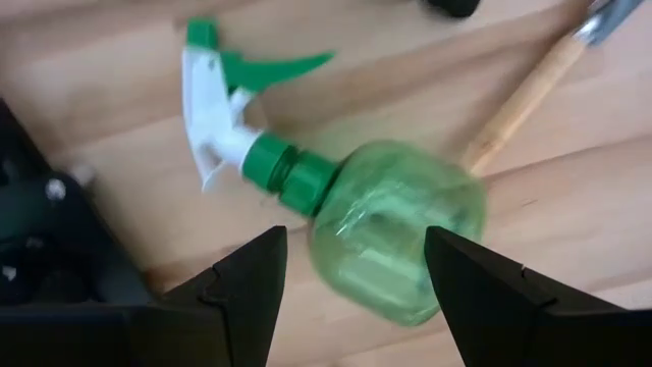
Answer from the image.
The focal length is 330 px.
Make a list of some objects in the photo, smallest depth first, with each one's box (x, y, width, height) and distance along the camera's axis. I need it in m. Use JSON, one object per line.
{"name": "green spray bottle", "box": [183, 19, 302, 307], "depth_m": 0.152}
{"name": "wooden handle tool", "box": [460, 34, 128, 141], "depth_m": 0.190}

